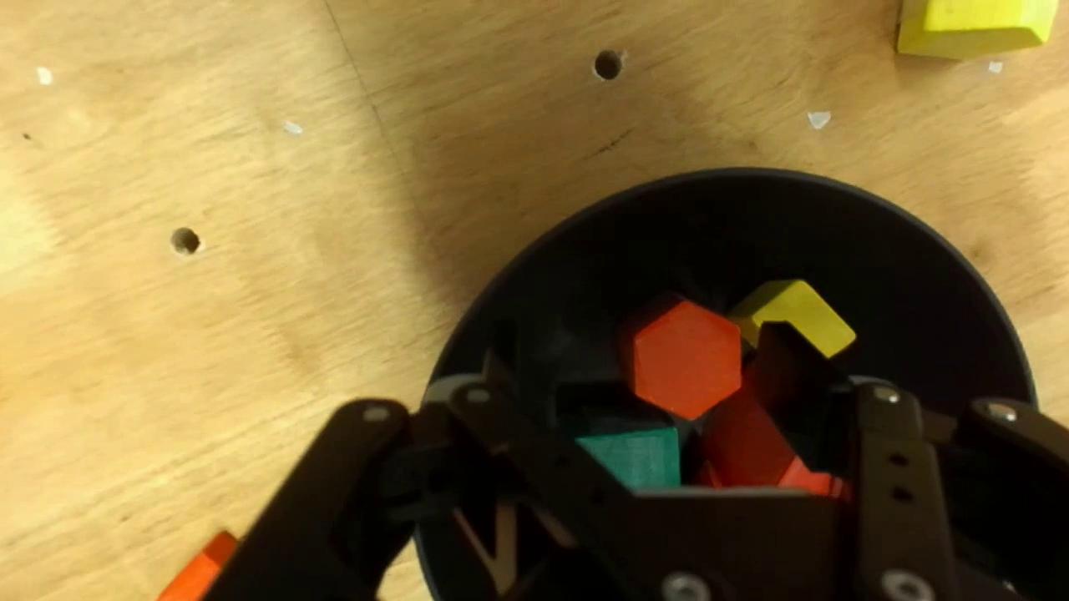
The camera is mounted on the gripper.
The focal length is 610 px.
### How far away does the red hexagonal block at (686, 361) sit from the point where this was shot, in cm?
Looks like 19.3 cm.

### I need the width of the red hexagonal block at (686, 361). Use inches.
Around 1.5 in, I'd say.

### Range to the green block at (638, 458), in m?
About 0.199 m.

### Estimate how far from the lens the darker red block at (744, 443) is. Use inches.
Approximately 8.2 in.

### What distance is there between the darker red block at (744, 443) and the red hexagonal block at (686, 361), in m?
Just about 0.040 m.

